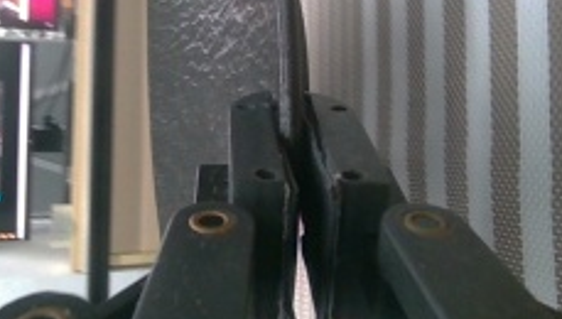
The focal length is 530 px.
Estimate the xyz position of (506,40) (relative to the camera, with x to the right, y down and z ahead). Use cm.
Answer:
(7.1, -3.8, 17.3)

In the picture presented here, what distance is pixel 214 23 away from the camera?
17.2 centimetres

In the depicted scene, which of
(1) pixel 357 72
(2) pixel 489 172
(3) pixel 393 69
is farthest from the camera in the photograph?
(1) pixel 357 72

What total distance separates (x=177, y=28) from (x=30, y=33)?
1.508m

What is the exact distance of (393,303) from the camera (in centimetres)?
7.6

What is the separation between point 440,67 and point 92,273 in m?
0.900

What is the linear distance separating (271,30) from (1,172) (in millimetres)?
1633

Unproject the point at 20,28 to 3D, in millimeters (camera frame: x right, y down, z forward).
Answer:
(-769, -385, 1482)

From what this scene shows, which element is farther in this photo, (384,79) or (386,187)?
(384,79)

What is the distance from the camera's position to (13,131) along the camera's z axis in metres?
1.532

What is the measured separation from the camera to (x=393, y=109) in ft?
0.762

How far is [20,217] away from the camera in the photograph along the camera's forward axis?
155.3cm

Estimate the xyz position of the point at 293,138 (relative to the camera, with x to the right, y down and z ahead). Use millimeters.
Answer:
(2, -4, 97)

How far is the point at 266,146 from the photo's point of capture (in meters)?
0.091

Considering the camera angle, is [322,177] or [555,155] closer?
[322,177]

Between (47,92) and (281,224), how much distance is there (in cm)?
189.8

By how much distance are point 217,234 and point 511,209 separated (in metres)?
0.131

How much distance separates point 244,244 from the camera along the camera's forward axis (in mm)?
68

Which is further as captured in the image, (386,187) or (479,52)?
(479,52)

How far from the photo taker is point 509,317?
57 mm

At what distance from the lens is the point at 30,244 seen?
5.008 feet

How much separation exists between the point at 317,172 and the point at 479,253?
0.028 metres

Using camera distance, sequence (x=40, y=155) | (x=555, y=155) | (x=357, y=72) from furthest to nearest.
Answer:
1. (x=40, y=155)
2. (x=357, y=72)
3. (x=555, y=155)
